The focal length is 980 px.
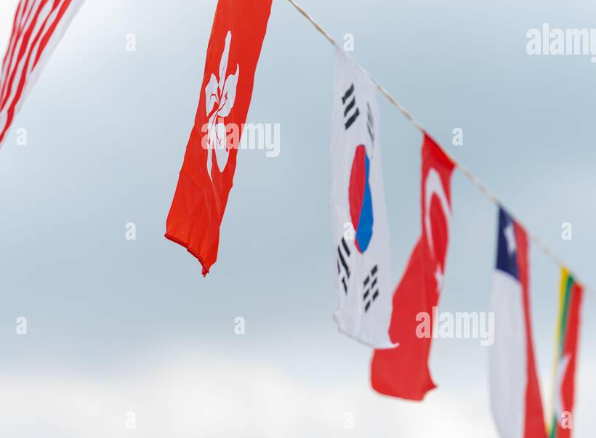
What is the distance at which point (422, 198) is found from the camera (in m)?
9.27

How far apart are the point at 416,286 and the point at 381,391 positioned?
1.01m

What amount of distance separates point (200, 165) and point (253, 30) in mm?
1251

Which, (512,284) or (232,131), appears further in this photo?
(512,284)

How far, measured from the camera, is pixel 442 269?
9365 mm

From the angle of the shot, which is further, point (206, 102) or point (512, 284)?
point (512, 284)

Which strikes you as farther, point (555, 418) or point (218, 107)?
point (555, 418)

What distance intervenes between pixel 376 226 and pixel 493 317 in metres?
1.78

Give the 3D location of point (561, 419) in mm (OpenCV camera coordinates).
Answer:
(2686, 2044, 10295)

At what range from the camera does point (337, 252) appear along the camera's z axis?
27.5ft

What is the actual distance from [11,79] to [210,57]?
5.44 ft

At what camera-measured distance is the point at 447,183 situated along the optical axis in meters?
9.35

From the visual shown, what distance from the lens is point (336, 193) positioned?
8.57 meters

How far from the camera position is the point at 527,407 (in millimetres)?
9772

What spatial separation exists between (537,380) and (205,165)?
4.24m

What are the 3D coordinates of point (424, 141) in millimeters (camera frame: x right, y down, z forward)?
(1188, -731, 9240)

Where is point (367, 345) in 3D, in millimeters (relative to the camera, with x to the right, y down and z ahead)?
(581, 1062, 8353)

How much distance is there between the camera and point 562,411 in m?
10.3

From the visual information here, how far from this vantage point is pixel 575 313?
34.9 ft

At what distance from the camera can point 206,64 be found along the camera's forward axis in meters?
7.99

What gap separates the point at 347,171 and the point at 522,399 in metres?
2.97
